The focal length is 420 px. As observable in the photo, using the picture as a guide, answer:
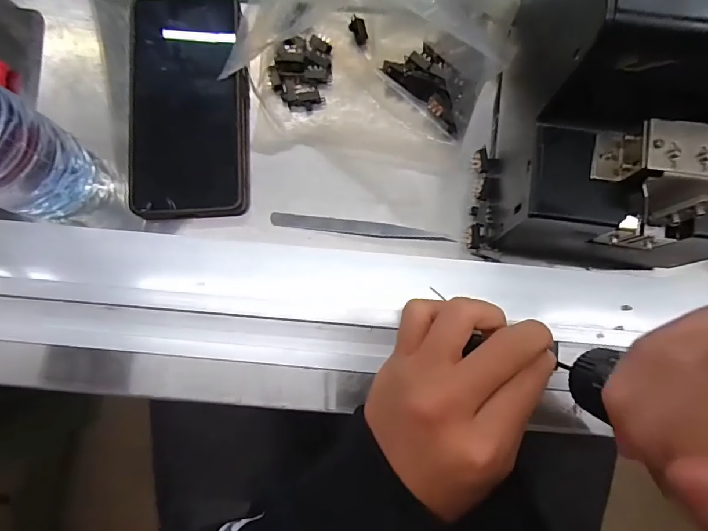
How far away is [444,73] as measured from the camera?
309 millimetres

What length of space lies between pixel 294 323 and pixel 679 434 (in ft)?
0.647

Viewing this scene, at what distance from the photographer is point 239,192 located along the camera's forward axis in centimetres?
29.8

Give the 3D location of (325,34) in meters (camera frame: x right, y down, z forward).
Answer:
(-0.021, -0.171, 0.320)

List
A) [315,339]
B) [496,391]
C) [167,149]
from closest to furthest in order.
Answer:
[496,391]
[315,339]
[167,149]

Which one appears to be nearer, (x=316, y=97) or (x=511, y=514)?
(x=511, y=514)

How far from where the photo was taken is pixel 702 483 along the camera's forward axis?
10.5 centimetres

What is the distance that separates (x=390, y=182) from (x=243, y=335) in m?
0.151

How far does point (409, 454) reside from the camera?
0.202 meters

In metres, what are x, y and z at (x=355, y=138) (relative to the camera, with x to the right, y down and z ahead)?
(0.001, -0.093, 0.313)

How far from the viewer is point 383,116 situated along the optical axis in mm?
315

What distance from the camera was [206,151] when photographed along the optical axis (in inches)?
11.80

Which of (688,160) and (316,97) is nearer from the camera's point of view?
(688,160)

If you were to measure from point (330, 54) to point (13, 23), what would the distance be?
0.303 meters

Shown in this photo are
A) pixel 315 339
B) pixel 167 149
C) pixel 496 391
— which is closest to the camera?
pixel 496 391

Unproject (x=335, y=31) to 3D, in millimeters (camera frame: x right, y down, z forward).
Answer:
(-13, -174, 320)

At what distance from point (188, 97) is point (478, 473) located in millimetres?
299

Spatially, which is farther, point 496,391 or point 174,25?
point 174,25

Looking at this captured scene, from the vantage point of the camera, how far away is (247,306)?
270mm

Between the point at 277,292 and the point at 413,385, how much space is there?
0.113m

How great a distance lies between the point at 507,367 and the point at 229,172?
0.722 ft

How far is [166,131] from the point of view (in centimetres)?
29.7

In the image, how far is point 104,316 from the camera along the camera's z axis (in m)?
0.274
